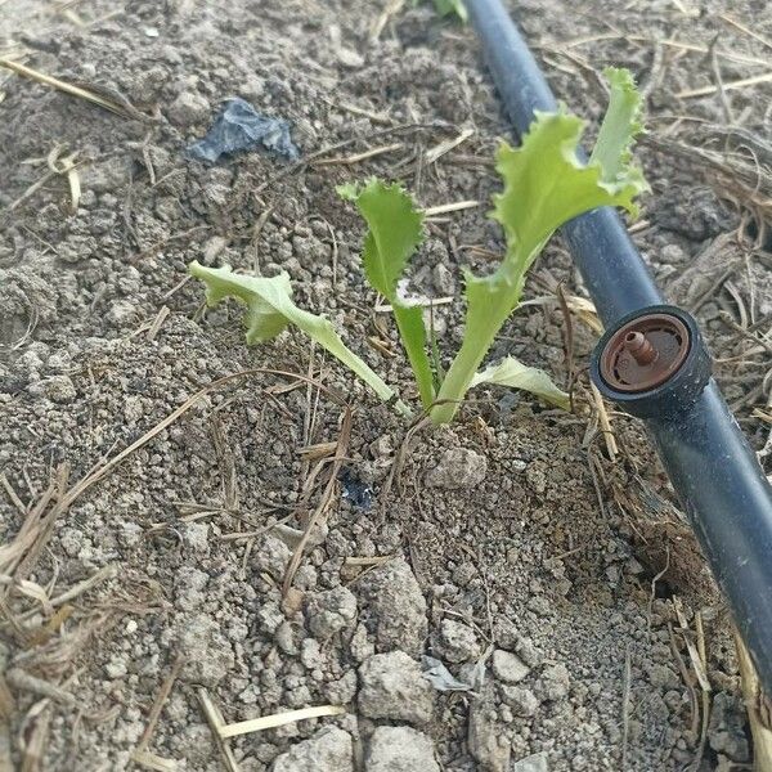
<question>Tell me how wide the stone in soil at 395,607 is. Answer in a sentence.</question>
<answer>The stone in soil at 395,607 is approximately 0.013 meters in width.</answer>
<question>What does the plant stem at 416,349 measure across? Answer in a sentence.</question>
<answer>The breadth of the plant stem at 416,349 is about 0.005 meters.</answer>
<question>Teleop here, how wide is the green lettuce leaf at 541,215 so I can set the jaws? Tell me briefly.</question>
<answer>The green lettuce leaf at 541,215 measures 0.029 meters across.</answer>
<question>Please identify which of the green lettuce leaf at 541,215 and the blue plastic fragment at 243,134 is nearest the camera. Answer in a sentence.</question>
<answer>Of the two, the green lettuce leaf at 541,215 and the blue plastic fragment at 243,134, the one nearest the camera is the green lettuce leaf.</answer>
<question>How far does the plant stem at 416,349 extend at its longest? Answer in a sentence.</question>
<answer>The longest measurement of the plant stem at 416,349 is around 0.026 meters.</answer>
